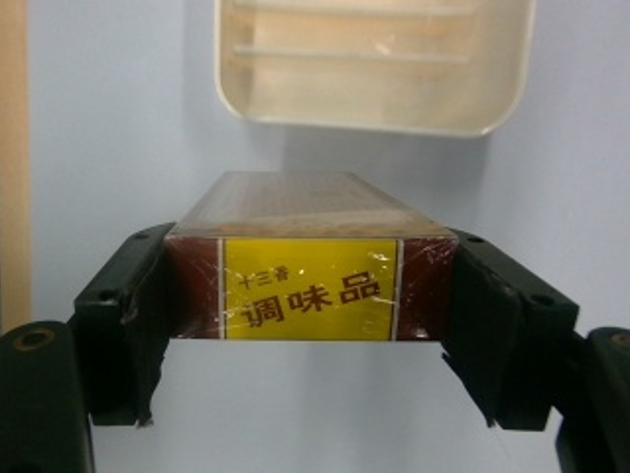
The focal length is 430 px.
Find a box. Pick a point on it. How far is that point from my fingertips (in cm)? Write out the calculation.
Where the fingertips would meet: pixel (293, 261), depth ≈ 11.2 cm
Box: pixel (310, 261), depth ≈ 8.3 cm
Ahead = object depth - fingertip depth = 8.3 - 11.2 = -2.9 cm
Right of the fingertips ≈ 0.1 cm
Down from the fingertips ≈ -0.2 cm
Straight-line distance = √(ahead² + right² + down²) = √((-2.9)² + 0.1² + (-0.2)²) = 2.9 cm
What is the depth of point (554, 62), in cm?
27.5
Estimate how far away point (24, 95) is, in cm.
28.4
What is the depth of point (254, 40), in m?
0.272
